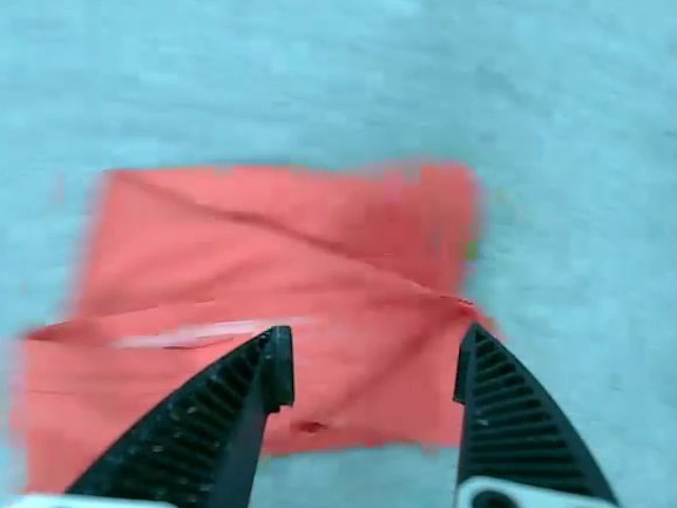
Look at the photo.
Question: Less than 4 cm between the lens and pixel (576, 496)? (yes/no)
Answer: No.

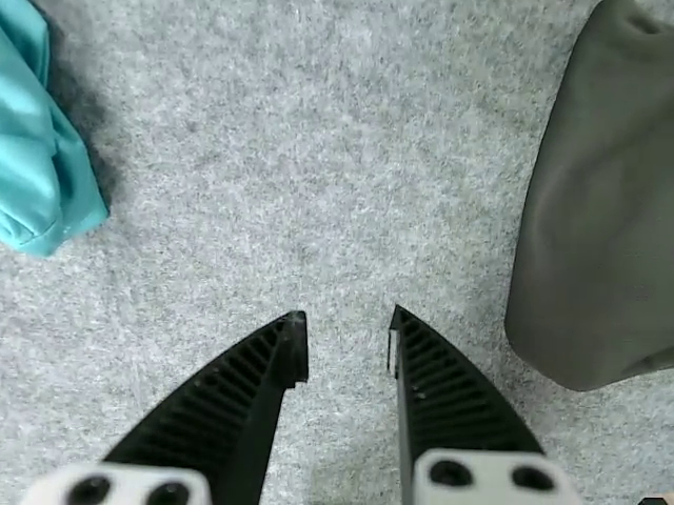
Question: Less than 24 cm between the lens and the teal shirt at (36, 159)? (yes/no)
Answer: Yes.

